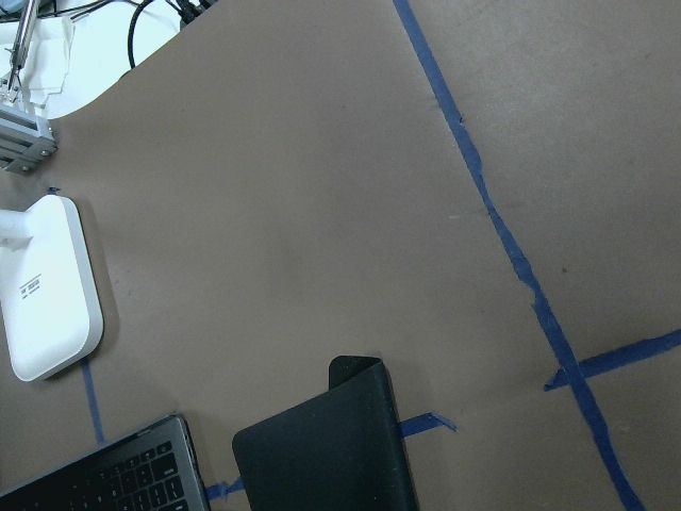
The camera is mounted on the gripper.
Question: What depth does the camera see the spot at 454,325 at?
[A] 18.1 inches [B] 25.8 inches [C] 12.8 inches [D] 9.0 inches
Answer: [C]

Question: Tell me which of the spot at 324,431 and the spot at 69,490 sits nearer to the lens.
[A] the spot at 69,490 [B] the spot at 324,431
Answer: [B]

Question: Range to the spot at 383,50?
[A] 5.5 inches [B] 3.3 inches [C] 9.0 inches [D] 14.7 inches
Answer: [D]

Question: I'd like the distance from the camera to the spot at 299,99.
[A] 9.2 inches [B] 15.8 inches
Answer: [B]

Question: Camera distance of the spot at 430,277?
[A] 7.7 inches [B] 13.2 inches
Answer: [B]

Question: the depth at the spot at 187,102?
[A] 9.0 inches [B] 4.6 inches [C] 17.9 inches
Answer: [C]

Question: Distance, the spot at 187,102 to the spot at 69,490?
[A] 14.6 inches [B] 9.9 inches [C] 6.7 inches
Answer: [A]

